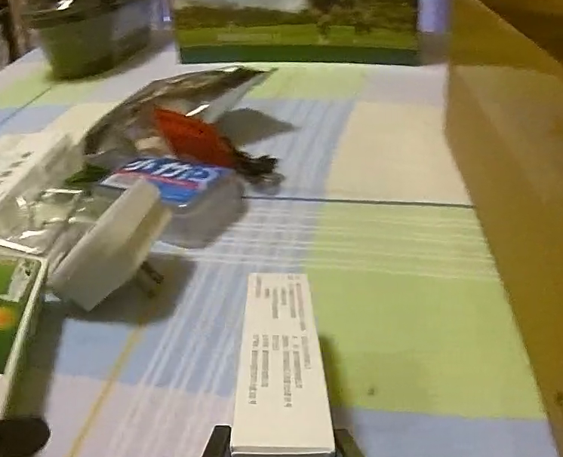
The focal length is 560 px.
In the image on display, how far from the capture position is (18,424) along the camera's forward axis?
0.180 metres

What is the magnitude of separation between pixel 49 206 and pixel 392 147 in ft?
0.830

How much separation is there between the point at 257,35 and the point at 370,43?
0.123 m

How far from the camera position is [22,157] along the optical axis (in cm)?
40.8

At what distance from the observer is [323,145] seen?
1.429 feet

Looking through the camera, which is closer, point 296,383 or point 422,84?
point 296,383

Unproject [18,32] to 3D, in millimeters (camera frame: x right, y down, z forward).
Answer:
(-802, -632, 1547)

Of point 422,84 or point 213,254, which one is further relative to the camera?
point 422,84

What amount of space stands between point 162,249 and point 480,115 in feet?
0.678

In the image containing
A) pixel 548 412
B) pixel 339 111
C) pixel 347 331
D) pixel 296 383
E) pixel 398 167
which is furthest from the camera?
pixel 339 111

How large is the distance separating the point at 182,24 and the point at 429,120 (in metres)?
0.306

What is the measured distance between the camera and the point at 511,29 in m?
0.245

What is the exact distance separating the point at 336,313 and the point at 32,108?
453mm

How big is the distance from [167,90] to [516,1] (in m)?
0.264

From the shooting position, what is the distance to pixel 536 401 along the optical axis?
221 mm

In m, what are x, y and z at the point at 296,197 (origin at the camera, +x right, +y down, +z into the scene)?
(0.010, -0.021, 0.376)

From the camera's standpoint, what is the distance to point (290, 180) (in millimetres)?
395

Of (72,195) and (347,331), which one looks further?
(72,195)

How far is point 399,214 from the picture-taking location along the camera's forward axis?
35.3 centimetres

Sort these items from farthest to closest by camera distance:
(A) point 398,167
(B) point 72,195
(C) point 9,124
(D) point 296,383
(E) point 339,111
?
(C) point 9,124
(E) point 339,111
(A) point 398,167
(B) point 72,195
(D) point 296,383

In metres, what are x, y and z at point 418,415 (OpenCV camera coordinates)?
(0.057, 0.077, 0.220)

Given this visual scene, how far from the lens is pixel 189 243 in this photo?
0.333m

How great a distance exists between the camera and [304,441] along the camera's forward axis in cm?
11.5
